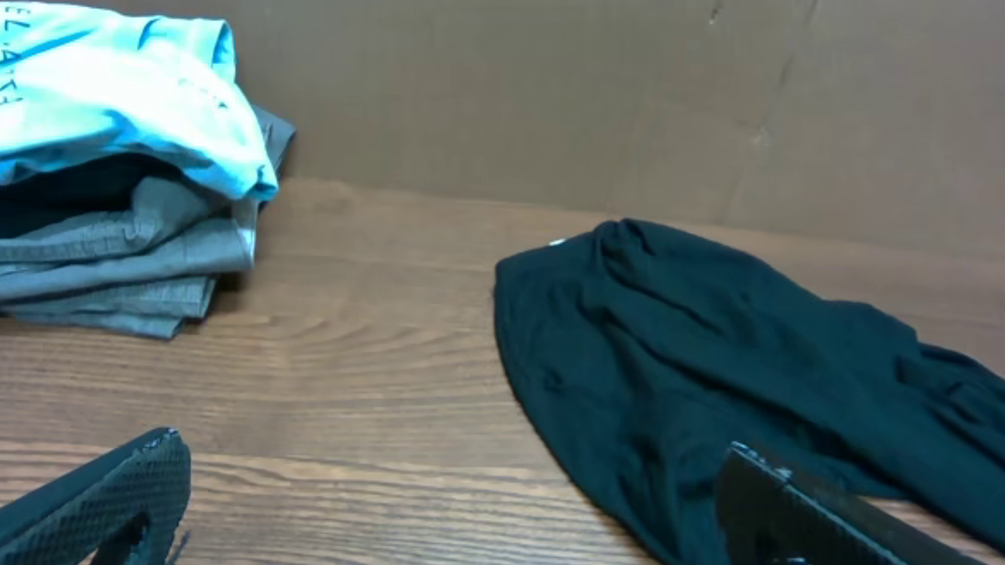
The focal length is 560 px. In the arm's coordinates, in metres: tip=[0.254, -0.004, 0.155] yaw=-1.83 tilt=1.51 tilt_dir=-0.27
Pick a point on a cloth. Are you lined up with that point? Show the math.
Cloth: at (679, 356)
Spot straight below the gripper: below the image
Gap right in the image ≈ 0.179 m
Gap up in the image ≈ 0.240 m
Image right, in the arm's axes = (cos(yaw), sin(yaw)) = (cos(-1.83), sin(-1.83)) = (-0.256, -0.967)
Image up, in the arm's axes = (-sin(yaw), cos(yaw)) = (0.967, -0.256)
Move = gap right × image right + gap up × image up = 0.179 × (-0.256, -0.967) + 0.240 × (0.967, -0.256) = (0.186, -0.235) m
New position = tip + move = (0.254, -0.004) + (0.186, -0.235) = (0.440, -0.239) m
Distance to move = √(0.186² + (-0.235)²) = 0.300 m
Lined up (within 0.02 m)? 0.300 ≥ 0.02, so no
